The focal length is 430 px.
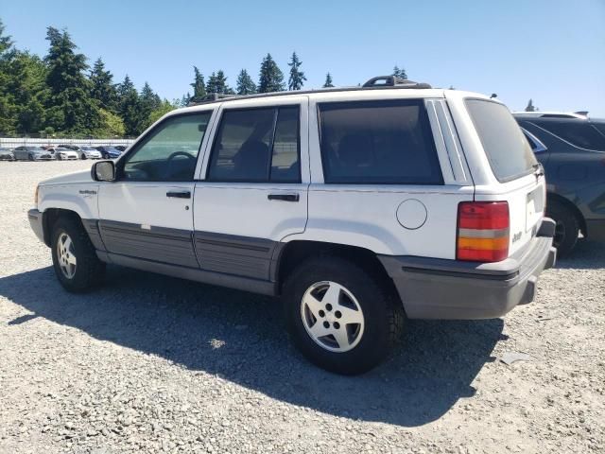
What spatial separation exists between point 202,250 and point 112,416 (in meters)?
1.42

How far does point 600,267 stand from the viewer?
17.5 feet

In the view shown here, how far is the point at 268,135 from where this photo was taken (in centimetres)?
338

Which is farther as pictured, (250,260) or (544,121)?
(544,121)

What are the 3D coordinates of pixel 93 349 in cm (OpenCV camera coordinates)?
(-168, 98, 346)

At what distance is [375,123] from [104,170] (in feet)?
8.68

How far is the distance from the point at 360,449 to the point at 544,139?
15.8 feet

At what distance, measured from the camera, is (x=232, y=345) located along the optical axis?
352cm

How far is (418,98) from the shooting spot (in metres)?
2.80

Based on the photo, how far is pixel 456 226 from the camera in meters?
2.55

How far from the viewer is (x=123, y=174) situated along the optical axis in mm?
4184

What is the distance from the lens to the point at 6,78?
59.1 m

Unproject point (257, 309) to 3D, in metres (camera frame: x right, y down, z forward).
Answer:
(-0.44, 0.81, 4.25)

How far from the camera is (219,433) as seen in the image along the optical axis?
8.12 ft

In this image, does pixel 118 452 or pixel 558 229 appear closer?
pixel 118 452

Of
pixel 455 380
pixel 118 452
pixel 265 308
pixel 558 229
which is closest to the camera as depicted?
pixel 118 452

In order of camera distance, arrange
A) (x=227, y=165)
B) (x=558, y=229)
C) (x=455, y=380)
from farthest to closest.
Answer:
(x=558, y=229) → (x=227, y=165) → (x=455, y=380)

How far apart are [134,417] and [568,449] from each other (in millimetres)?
2465

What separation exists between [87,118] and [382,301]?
77.3 m

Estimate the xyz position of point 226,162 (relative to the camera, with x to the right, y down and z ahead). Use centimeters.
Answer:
(-63, -53, 355)

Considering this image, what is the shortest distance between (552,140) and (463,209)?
383cm

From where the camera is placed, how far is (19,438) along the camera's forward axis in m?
2.46

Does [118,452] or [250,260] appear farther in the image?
[250,260]
